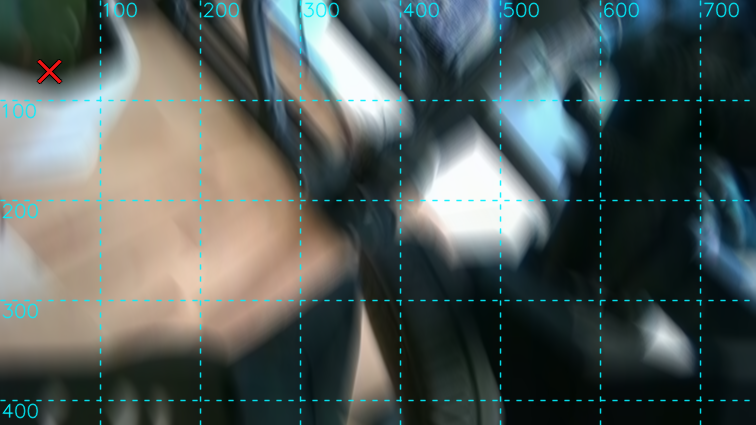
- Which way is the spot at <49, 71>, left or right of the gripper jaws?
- Left
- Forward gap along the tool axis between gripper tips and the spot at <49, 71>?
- About 7.7 inches
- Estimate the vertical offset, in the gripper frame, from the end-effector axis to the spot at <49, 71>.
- 2.2 inches up
